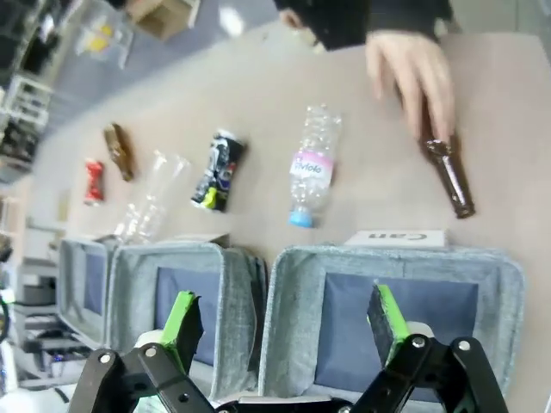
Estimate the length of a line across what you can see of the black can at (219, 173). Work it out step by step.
True span ≈ 12.3 cm
Endpoints: (206, 208), (233, 136)
Apparent span = √((233 − 206)² + (208 − 136)²) = 77 px
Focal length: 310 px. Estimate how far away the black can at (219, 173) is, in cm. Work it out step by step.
Distance = focal length × true span ÷ apparent span = 310 × 12.3 ÷ 77 = 49.5 cm
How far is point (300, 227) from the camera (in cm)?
44.9
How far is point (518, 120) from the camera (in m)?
0.308
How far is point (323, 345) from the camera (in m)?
0.397
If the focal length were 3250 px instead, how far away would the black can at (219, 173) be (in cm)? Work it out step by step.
Distance = focal length × true span ÷ apparent span = 3250 × 12.3 ÷ 77 = 519.2 cm
